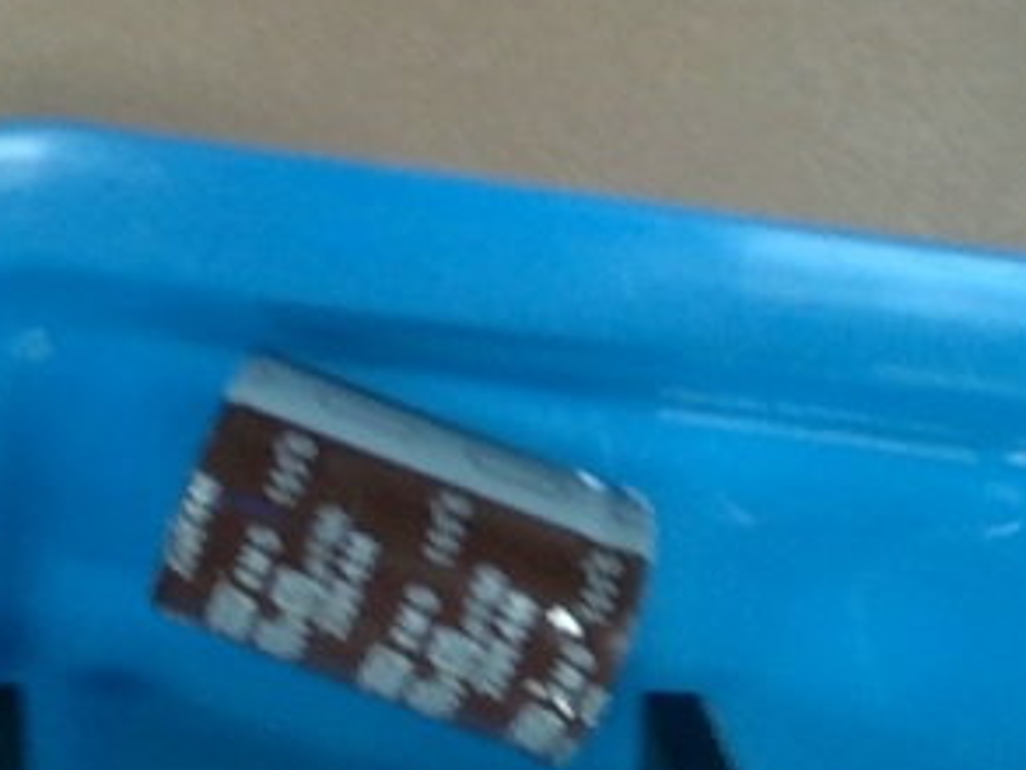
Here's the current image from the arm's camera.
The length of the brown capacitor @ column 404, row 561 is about 45 millimeters.
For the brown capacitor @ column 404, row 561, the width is 27 millimeters.
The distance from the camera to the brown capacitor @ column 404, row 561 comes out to 130 millimeters.
